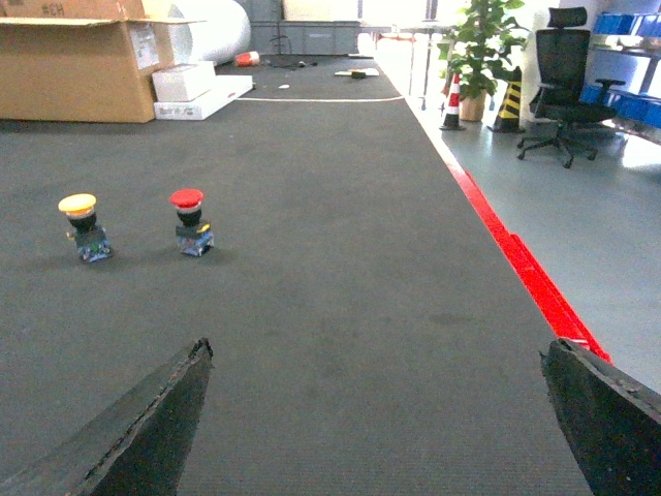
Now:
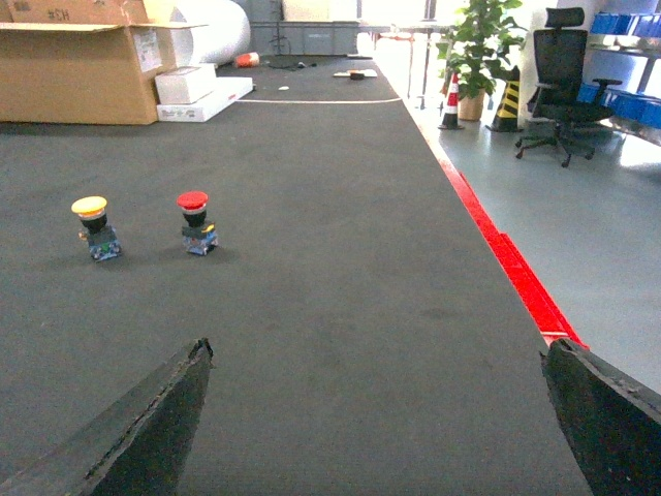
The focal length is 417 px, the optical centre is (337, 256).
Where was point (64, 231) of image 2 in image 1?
[51, 231]
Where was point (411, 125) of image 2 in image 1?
[414, 124]
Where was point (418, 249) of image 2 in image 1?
[425, 250]
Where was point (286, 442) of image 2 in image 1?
[285, 462]
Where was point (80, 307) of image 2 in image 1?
[66, 311]
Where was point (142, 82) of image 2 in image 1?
[138, 79]
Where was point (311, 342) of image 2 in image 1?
[312, 350]
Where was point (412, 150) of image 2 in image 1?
[416, 148]
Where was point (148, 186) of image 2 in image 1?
[143, 184]
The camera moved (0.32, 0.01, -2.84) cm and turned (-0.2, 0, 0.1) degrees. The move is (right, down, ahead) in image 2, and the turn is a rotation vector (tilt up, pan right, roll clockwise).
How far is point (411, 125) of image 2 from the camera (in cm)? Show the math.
In image 1: (414, 124)
Lens distortion: small
With the camera's turn undone = (414, 124) rotated by (0.2, 0, -0.1) degrees = (414, 122)
Shift in x = 414 - 411 = 3 px, too small to triangulate
Depth by eye ≈ 117.2 cm
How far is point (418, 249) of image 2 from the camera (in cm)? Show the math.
In image 1: (425, 250)
Lens distortion: small
With the camera's turn undone = (425, 250) rotated by (0.2, 0, -0.1) degrees = (425, 248)
Shift in x = 425 - 418 = 7 px, too small to triangulate
Depth by eye ≈ 58.7 cm
